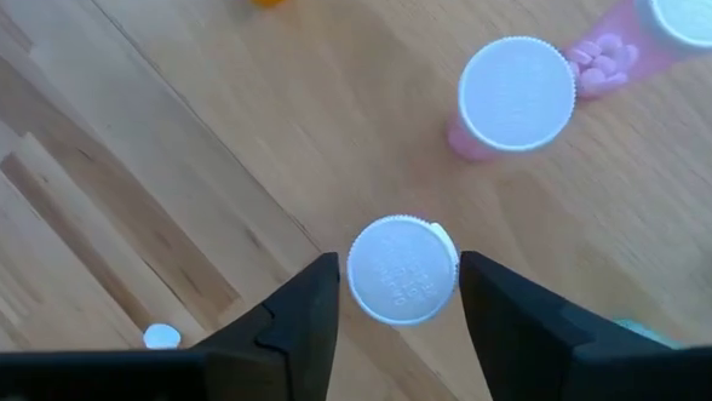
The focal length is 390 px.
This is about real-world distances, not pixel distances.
Calculate the distance from the point at <110, 241> to the point at <67, 15>. Approximately 19.3 centimeters.
Estimate the true distance between the point at <706, 288> and the point at <543, 205>. It's about 6.7 centimeters.
Find the distance between the point at <67, 15> and the camera. About 33.2 centimeters.
Depth check: is the point at <452, 231> in front of the point at <110, 241> from the camera's point of view? yep
What's the depth to the point at <445, 321>? Close to 30.0 centimeters.
Estimate the distance from the camera to the point at <706, 288>. 14.1 centimeters, roughly.
